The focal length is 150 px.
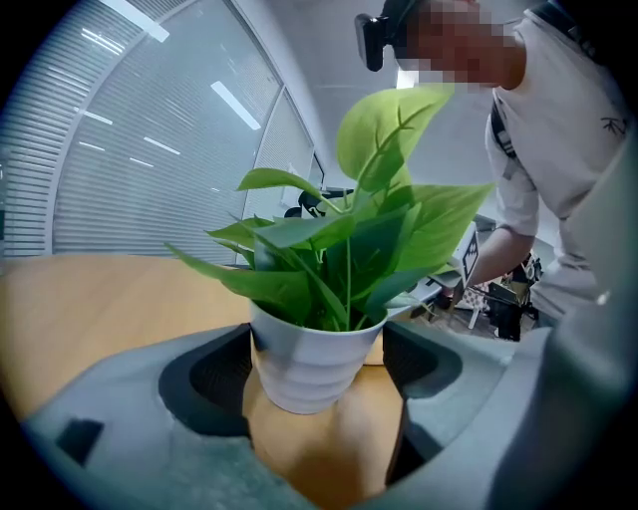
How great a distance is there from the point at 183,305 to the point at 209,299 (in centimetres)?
5.6

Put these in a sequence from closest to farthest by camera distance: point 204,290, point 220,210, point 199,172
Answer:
1. point 204,290
2. point 199,172
3. point 220,210

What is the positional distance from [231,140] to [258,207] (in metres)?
0.57

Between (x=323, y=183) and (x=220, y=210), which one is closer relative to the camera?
(x=220, y=210)

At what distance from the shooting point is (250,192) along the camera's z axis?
3.553 ft

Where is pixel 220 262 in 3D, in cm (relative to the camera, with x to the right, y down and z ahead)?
(-68.5, 6.9, 92.8)

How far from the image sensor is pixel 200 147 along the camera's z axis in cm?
59.8

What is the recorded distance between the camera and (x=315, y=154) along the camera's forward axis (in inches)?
89.13

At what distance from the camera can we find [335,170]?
3.05 meters

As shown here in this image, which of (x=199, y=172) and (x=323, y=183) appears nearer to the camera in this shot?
(x=199, y=172)

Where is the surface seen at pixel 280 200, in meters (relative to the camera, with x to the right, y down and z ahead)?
(-0.427, -0.558, 1.544)

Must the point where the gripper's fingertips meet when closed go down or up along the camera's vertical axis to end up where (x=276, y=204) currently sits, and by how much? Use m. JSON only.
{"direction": "up", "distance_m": 0.546}

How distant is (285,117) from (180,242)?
1535 millimetres

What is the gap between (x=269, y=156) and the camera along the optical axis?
119.6cm

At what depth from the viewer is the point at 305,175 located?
6.684ft

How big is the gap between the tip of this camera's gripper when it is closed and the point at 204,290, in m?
0.31

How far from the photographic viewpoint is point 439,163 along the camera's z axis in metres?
2.25

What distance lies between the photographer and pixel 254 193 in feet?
3.71

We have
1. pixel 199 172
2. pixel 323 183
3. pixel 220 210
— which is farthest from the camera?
pixel 323 183

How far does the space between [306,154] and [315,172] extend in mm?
667

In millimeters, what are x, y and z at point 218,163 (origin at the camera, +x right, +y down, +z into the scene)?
(-625, -547, 747)

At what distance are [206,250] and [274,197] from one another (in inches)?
33.50

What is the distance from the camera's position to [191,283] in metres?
0.28

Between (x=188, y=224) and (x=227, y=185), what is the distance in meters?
0.37

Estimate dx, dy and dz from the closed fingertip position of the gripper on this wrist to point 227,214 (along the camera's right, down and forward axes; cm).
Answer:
(-63.8, -31.2, 80.8)

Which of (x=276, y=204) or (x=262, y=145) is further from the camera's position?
(x=276, y=204)
